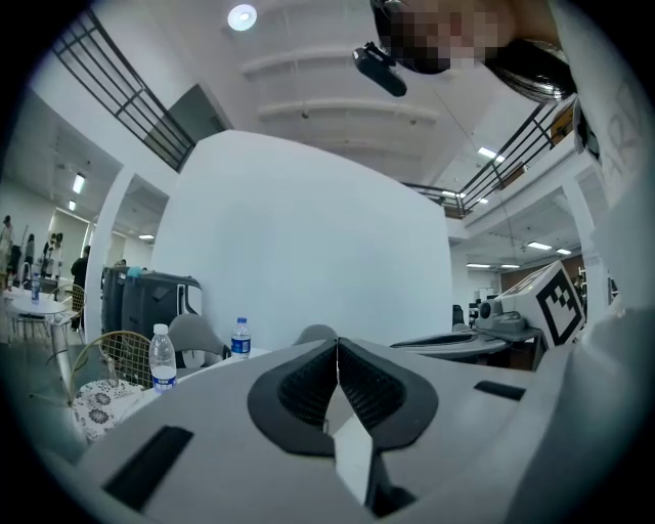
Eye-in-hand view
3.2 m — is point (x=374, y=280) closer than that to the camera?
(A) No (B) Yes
B

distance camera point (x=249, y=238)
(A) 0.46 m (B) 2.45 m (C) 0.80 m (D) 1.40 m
D

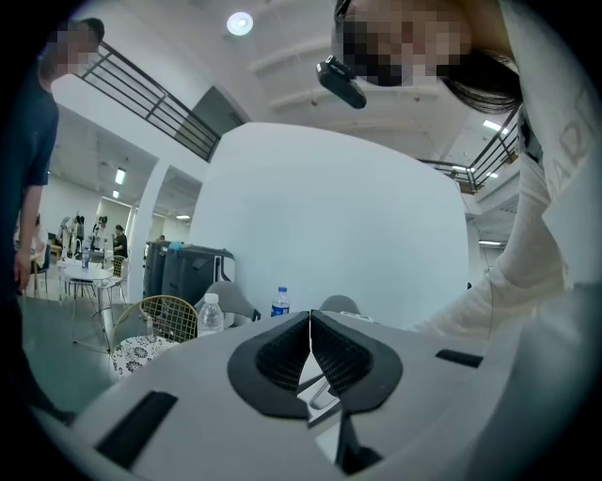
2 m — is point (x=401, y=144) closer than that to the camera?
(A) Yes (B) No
B

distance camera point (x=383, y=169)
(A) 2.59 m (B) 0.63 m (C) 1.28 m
C

